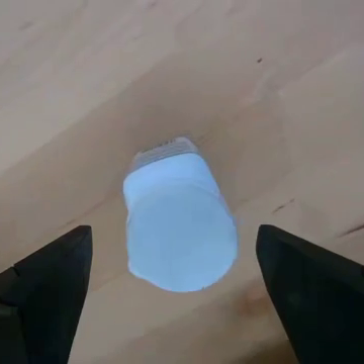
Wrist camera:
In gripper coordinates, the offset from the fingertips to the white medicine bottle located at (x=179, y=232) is 3 mm to the right, 2 mm up and 3 mm forward.
